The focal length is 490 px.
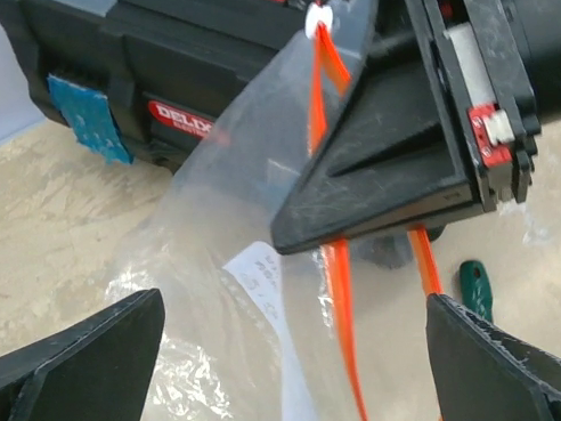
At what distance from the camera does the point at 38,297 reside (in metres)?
0.503

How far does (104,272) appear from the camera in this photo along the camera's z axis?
508 mm

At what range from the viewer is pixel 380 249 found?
47.8 cm

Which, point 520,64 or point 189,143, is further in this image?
point 189,143

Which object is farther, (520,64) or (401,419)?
(401,419)

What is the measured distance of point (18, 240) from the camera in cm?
53.8

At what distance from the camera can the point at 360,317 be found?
0.455 meters

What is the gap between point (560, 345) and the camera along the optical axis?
42.1cm

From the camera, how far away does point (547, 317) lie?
43.4 centimetres

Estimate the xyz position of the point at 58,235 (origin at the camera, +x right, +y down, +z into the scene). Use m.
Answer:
(-0.233, 0.027, 0.536)

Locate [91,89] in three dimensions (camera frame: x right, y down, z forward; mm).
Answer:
(-158, -101, 427)

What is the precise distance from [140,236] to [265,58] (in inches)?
9.90

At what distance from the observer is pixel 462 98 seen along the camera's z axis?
0.148m

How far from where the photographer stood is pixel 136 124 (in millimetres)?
423

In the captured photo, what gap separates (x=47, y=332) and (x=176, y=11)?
0.321 metres

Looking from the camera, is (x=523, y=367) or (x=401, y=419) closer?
(x=523, y=367)

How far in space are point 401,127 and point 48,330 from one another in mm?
432

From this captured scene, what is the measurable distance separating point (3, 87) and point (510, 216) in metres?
0.578

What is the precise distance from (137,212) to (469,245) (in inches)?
13.68

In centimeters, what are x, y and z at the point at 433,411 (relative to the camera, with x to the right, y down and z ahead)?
(13.2, 17.2, 40.8)

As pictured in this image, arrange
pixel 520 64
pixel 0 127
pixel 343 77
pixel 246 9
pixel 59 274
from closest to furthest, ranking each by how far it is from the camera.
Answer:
pixel 520 64, pixel 343 77, pixel 246 9, pixel 59 274, pixel 0 127

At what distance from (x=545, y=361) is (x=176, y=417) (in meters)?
0.389

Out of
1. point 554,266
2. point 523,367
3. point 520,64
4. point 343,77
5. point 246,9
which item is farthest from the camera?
point 554,266
